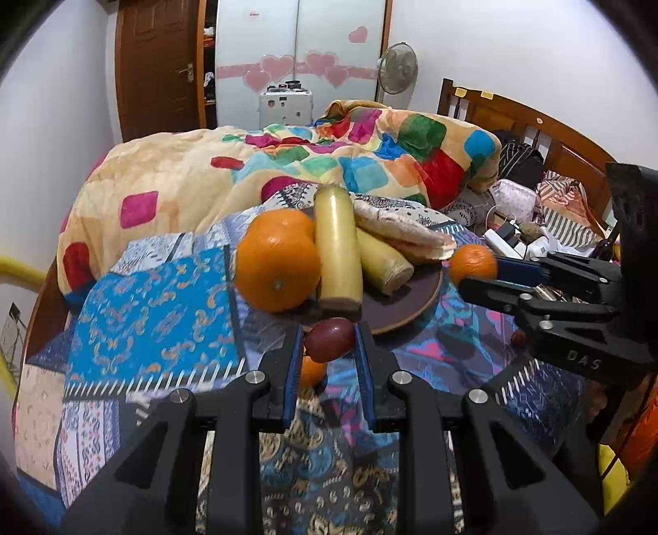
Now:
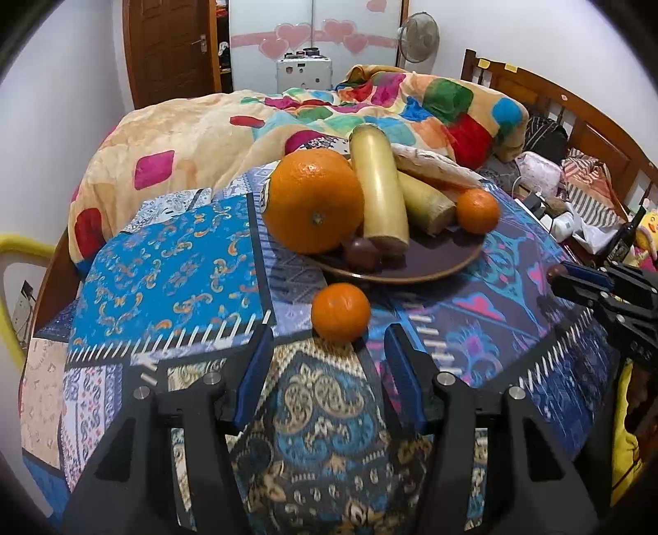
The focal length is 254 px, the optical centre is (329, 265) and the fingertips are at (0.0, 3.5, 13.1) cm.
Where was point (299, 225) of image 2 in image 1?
[263, 290]
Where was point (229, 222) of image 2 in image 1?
[208, 274]
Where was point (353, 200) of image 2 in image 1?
[308, 269]
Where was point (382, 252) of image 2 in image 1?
[339, 309]
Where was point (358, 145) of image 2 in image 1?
[321, 207]
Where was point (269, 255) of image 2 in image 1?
[242, 308]
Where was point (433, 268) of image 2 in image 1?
[385, 322]
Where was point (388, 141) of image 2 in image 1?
[350, 202]
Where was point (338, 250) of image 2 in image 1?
[302, 305]
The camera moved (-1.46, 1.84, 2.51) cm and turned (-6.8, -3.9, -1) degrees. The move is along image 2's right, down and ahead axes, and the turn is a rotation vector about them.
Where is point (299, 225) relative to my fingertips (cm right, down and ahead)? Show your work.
In image 1: (263, 290)
Lens distortion: small
Corrected for the turn = (263, 290) rotated by (6.8, 3.9, 1) degrees = (281, 259)
Disparity in y = 259 − 225 = 34 px
Pixels from centre = 259 − 265 = -6 px
Depth = (focal length × move down − pixels from centre × move ahead) ÷ disparity = (254 × 1.84 − (-6) × 2.51) ÷ 34 = (467.36 − (-15.06)) ÷ 34 = 482.42 ÷ 34 = 14.2 cm
Right of the camera = (x − centre x) × depth ÷ focal length = (299 − 329) × 14.2 ÷ 254 = -1.7 cm
Down from the camera = (y − centre y) × depth ÷ focal length = (225 − 265) × 14.2 ÷ 254 = -2.2 cm
Offset = (right, down, depth) − fingertips = (-1.7, -2.2, 14.2) − (0.0, 3.5, 13.1) = (-1.7, -5.7, 1.1) cm
Would the fingertips close on that exact spot? no
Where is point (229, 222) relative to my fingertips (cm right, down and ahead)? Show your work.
In image 1: (208, 274)
Lens distortion: too large to triangulate
Estimated depth ≈ 21.4 cm
Right of the camera ≈ -9.0 cm
Down from the camera ≈ -3.9 cm
Offset = (right, down, depth) − fingertips = (-9.0, -3.9, 21.4) − (0.0, 3.5, 13.1) = (-9.0, -7.4, 8.3) cm
Would the fingertips close on that exact spot? no
